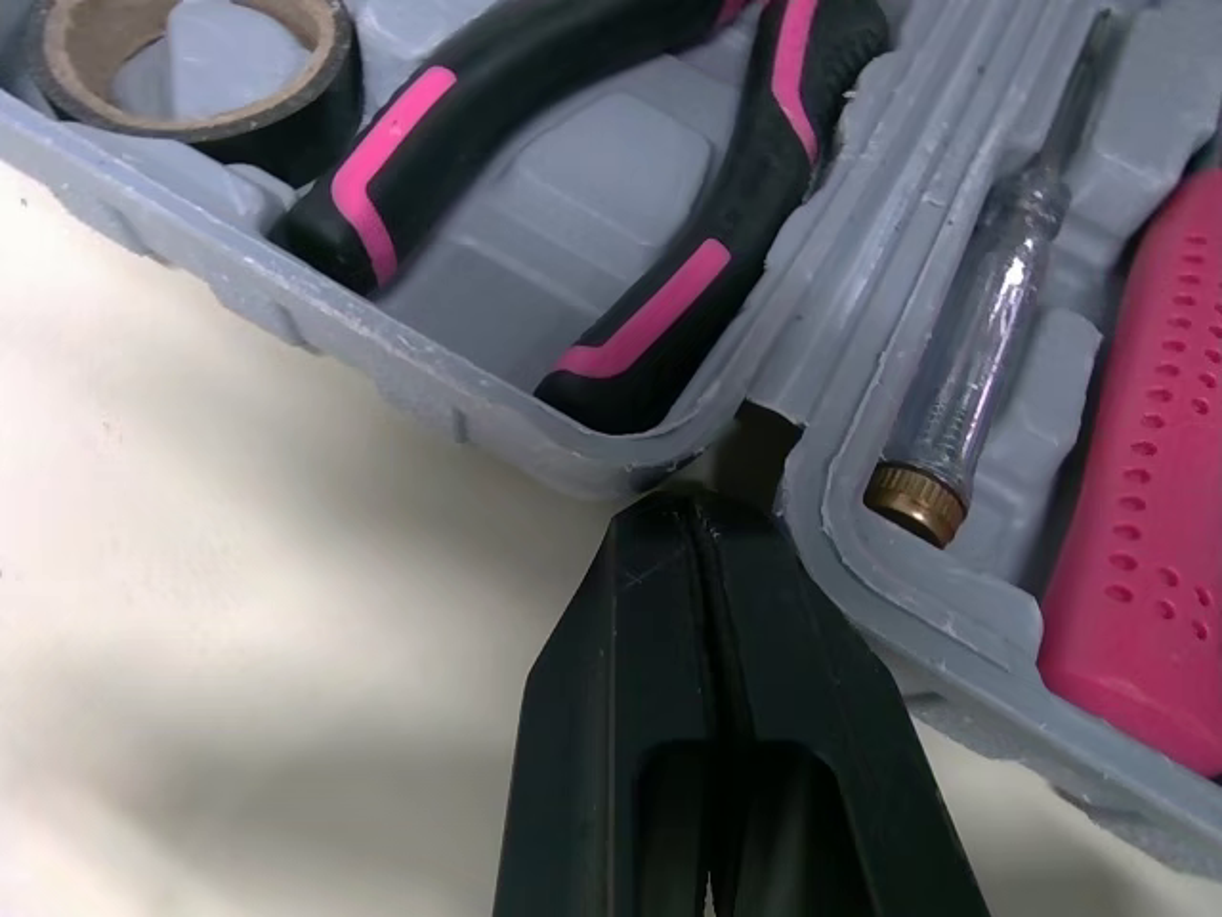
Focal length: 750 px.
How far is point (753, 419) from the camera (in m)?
0.085
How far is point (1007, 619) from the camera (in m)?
0.078
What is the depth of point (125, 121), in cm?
9.2
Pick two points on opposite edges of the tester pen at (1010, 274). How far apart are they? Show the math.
Real span ≈ 1.2 cm
Edges: (962, 257), (1040, 285)
Apparent span = √((1040 − 962)² + (285 − 257)²) = 83 px
